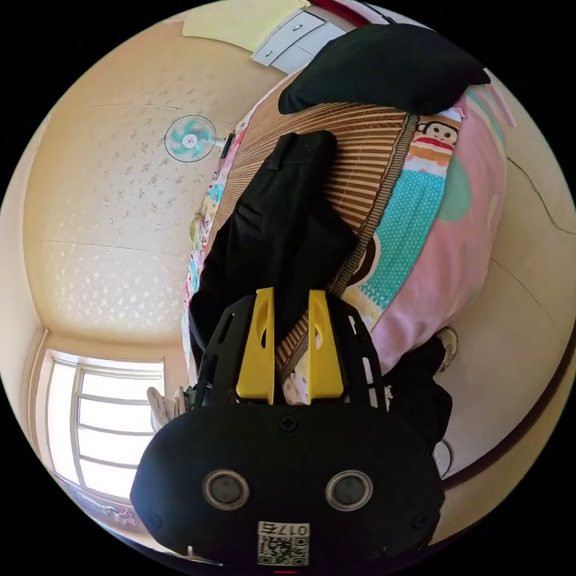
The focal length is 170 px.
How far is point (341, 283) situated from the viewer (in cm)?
16.2

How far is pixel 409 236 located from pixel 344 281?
0.242ft

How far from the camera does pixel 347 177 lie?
157 mm

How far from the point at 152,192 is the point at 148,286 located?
2.966 feet

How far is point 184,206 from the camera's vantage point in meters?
1.165

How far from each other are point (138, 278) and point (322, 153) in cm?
187.7

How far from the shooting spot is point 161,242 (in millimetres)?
1228

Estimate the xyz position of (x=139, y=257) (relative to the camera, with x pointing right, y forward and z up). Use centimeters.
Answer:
(-138.2, 117.4, 34.1)

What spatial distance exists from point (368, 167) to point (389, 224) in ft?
0.237

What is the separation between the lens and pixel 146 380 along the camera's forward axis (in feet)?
4.954

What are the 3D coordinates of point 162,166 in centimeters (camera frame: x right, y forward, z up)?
(-100.8, 88.2, 102.0)

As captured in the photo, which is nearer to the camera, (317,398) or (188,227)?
(317,398)

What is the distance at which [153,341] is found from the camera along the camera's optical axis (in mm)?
1723

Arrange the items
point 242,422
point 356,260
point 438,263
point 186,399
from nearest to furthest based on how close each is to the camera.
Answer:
point 242,422 < point 438,263 < point 356,260 < point 186,399

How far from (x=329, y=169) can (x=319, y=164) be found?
3.0 cm

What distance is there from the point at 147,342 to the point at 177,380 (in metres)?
0.664

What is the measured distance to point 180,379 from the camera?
5.255 ft

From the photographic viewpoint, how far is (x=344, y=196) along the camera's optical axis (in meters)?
0.163

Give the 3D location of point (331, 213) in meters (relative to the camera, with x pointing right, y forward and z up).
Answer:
(0.046, 0.167, 0.086)

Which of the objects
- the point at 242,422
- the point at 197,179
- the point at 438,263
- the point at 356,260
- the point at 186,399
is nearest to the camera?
the point at 242,422

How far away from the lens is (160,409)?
1.777 ft

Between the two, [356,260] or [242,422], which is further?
[356,260]

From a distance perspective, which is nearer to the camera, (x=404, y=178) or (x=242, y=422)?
(x=242, y=422)
